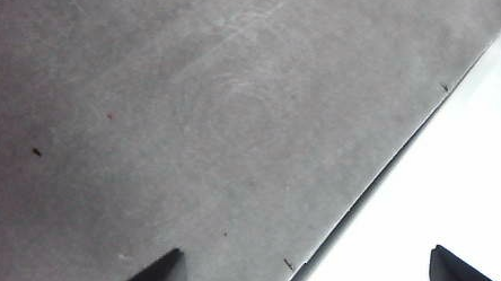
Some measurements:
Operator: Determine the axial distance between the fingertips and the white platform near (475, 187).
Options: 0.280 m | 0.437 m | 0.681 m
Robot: 0.280 m
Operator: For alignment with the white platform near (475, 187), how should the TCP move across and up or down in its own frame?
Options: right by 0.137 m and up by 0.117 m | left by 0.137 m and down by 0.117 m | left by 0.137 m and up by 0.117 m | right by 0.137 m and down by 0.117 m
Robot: right by 0.137 m and down by 0.117 m
